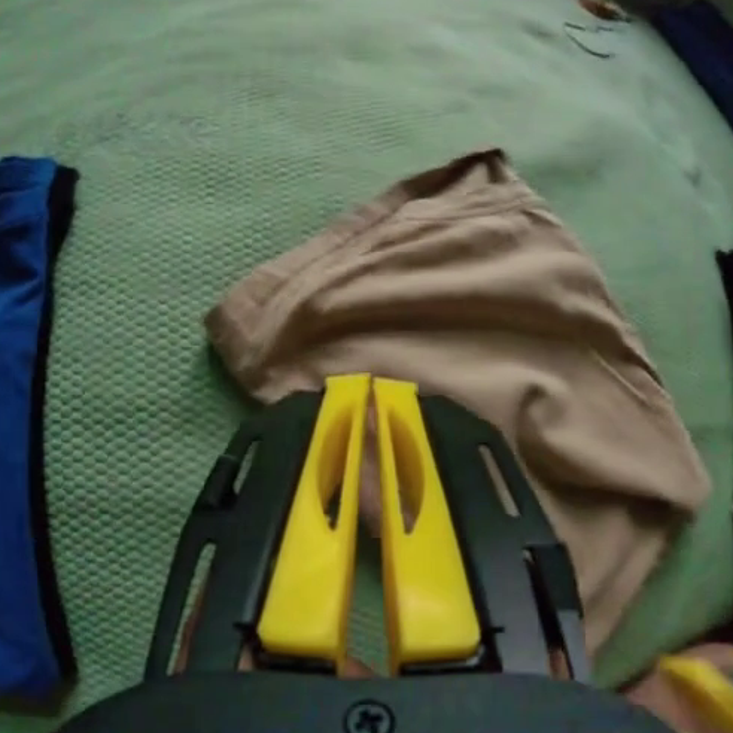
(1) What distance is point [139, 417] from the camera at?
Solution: about 254 mm
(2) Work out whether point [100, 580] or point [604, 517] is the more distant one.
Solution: point [604, 517]
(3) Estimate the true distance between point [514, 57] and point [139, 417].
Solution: about 722 mm
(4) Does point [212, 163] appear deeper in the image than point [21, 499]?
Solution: yes
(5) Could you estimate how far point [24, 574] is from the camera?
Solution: about 181 mm
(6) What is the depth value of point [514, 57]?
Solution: about 551 mm
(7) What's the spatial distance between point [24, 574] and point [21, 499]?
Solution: about 46 mm
